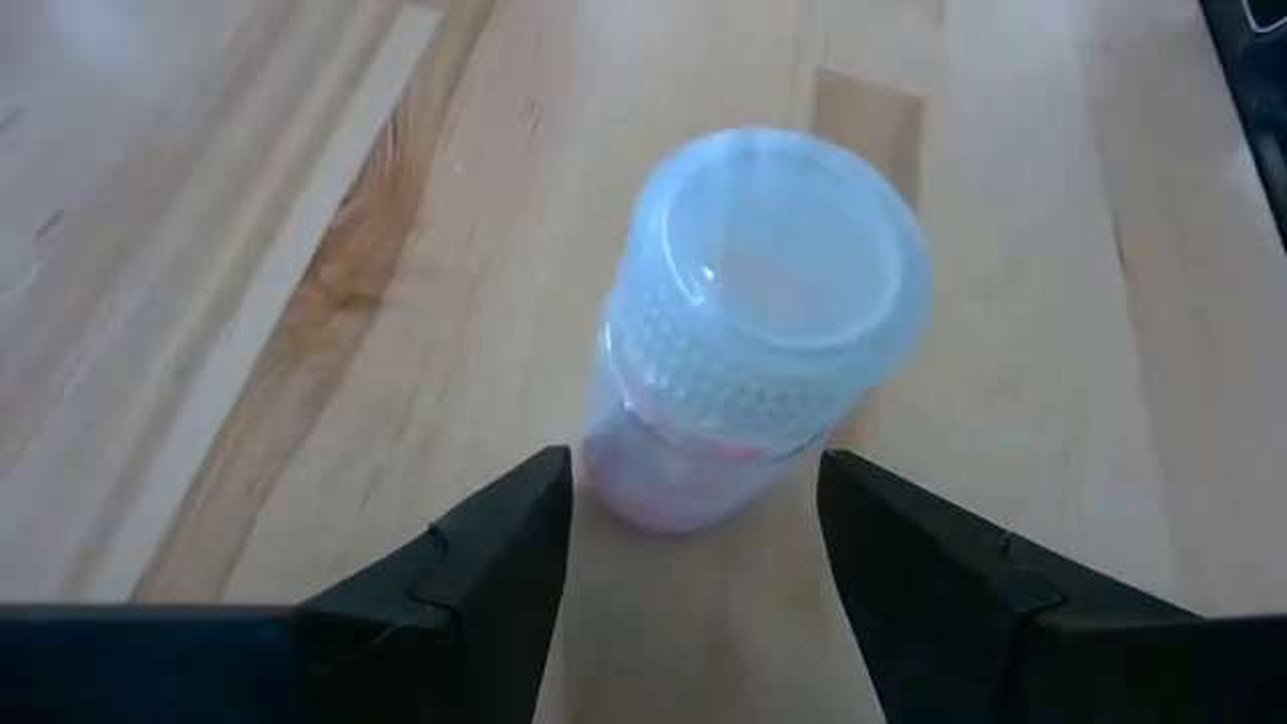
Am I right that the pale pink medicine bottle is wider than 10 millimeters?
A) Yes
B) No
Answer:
A
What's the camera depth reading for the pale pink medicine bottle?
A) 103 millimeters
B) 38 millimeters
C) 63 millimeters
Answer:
C
